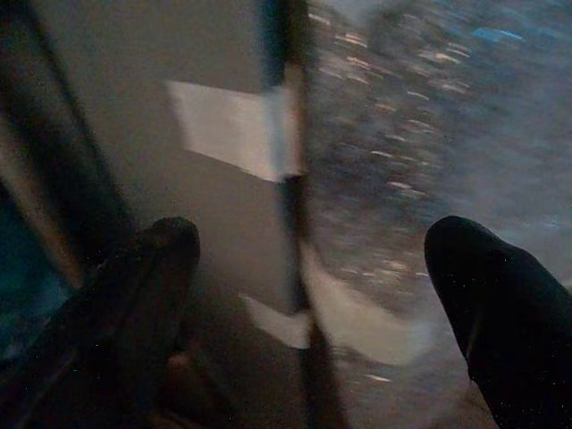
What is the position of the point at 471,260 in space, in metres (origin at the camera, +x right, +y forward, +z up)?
(0.039, 0.078, -0.010)

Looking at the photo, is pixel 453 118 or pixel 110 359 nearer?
pixel 110 359

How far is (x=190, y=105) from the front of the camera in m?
0.149

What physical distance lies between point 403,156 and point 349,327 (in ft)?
0.285

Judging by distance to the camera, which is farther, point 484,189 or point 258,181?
point 258,181

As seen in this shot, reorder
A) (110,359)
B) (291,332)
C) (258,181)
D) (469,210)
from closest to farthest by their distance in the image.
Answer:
(110,359), (469,210), (258,181), (291,332)

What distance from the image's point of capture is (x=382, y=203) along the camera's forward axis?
0.112m

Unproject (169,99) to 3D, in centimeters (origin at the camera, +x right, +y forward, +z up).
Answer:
(-5.2, 15.7, 4.9)

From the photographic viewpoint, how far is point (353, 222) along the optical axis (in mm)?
121

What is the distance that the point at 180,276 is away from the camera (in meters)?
0.086

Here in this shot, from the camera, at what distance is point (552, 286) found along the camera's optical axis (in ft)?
0.210

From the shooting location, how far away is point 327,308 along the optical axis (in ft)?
0.518

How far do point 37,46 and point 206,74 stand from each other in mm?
157

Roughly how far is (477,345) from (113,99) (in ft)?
0.649

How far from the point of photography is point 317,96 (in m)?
0.104

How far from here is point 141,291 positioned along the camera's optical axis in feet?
0.215

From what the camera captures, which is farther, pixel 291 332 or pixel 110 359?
pixel 291 332

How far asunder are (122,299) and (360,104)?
73 millimetres

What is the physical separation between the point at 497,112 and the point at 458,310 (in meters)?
0.051

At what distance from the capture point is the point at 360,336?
0.158 meters

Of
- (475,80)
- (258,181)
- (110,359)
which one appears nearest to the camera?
(110,359)

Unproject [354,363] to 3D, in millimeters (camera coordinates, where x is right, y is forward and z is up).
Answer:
(31, 172, -71)

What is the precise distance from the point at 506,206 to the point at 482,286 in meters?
0.058
